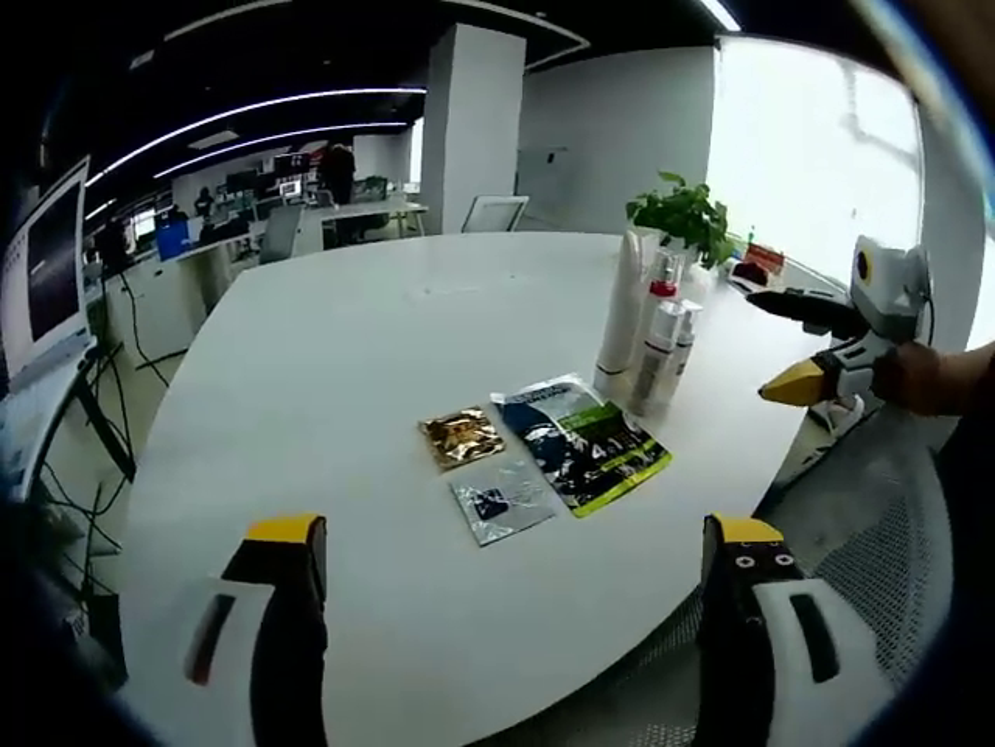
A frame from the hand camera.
1. Tell me the width of the gold packet in the real world. Write numbers in words.
Six centimetres.
2. Give an estimate of the distance between the small potted plant at x=689, y=221 and the gold packet at x=460, y=436. Write numbers in words.
Ninety-six centimetres.
3. Quick one: depth of the small potted plant? Write numbers in words.
Eighty-two centimetres.
